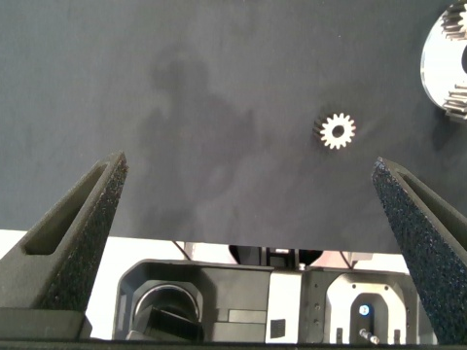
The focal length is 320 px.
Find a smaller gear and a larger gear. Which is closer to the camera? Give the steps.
Smaller gear: at (335, 127), depth ≈ 37.3 cm
Larger gear: at (464, 27), depth ≈ 32.8 cm
Comparison: 32.8 < 37.3
Closer: larger gear
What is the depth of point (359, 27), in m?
0.350
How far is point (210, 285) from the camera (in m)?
0.482
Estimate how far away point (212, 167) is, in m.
0.391
